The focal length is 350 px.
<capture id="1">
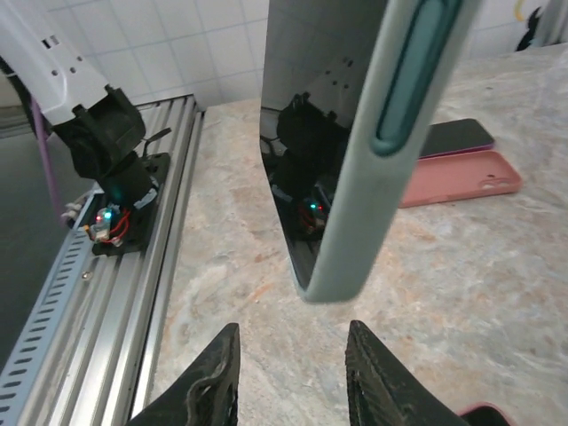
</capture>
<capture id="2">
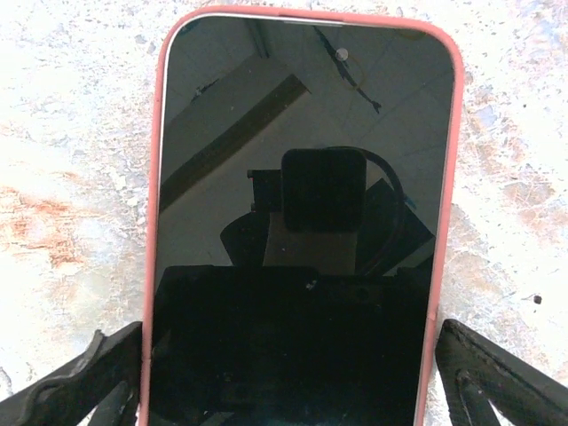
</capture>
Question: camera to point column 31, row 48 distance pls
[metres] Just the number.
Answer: 0.10

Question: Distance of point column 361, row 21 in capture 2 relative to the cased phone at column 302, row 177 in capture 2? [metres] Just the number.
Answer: 0.04

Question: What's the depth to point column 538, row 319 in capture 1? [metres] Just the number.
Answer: 0.29

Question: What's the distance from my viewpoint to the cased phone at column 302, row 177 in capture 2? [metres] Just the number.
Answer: 0.09

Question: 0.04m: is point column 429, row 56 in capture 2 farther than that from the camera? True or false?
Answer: True

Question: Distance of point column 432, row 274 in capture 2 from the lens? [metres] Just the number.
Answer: 0.09

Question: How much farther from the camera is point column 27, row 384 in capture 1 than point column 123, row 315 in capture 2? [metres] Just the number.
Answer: 0.22

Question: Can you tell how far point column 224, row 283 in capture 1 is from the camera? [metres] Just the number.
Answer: 0.37

